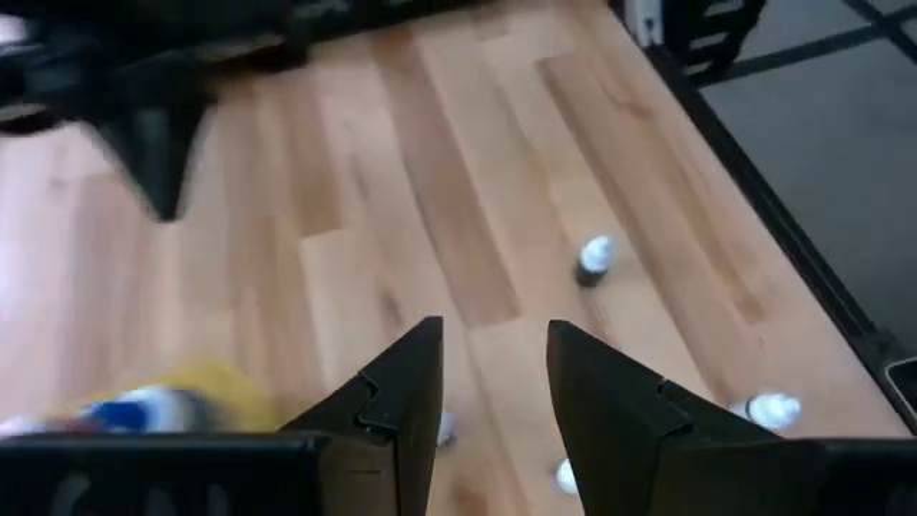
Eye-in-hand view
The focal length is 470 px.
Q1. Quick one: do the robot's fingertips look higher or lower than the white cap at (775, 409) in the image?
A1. higher

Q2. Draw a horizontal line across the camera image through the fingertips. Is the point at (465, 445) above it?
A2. no

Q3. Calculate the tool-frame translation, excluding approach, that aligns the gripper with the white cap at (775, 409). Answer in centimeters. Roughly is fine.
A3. right: 15 centimeters, then down: 9 centimeters

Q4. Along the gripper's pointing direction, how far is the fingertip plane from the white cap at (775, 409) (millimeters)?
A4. 95 millimeters

